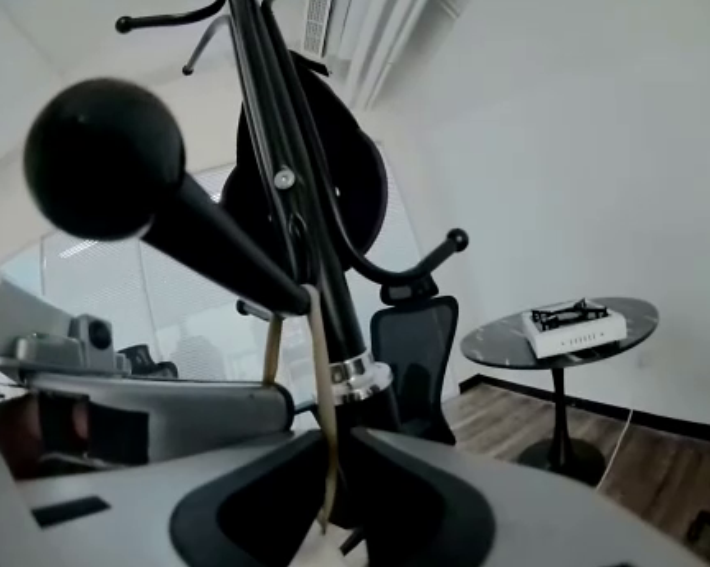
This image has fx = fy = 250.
- Which of these is closer to the viewer: the point at (421,232) or the point at (130,319)? Reply in plain English.
- Of the point at (421,232) and the point at (130,319), the camera is closer to the point at (130,319).
- nearer the camera? the point at (395,207) or the point at (163,319)
Reply in plain English.
- Between the point at (395,207) and the point at (163,319), the lens is nearest to the point at (163,319).
- So is the point at (465,135) further from the camera than 350 centimeters, would you say?
- no
- Work out how far the point at (344,239) is from the camera's viewpoint. Reply in plain English.
- The photo places the point at (344,239) at a depth of 16 centimeters.
- how far away is the point at (500,329) from the camera in this shot
Reply in plain English.
- As far as I can tell, the point at (500,329) is 106 centimeters from the camera.
- Estimate how far the point at (465,135) lies from the point at (163,319) in the physical scene. Reply in plain English.
- The direct distance between the point at (163,319) and the point at (465,135) works out to 253 centimeters.
- Find the real distance, not the image one, between the point at (500,329) and the point at (395,207). Reply in plain English.
- The distance of the point at (500,329) from the point at (395,207) is about 136 centimeters.
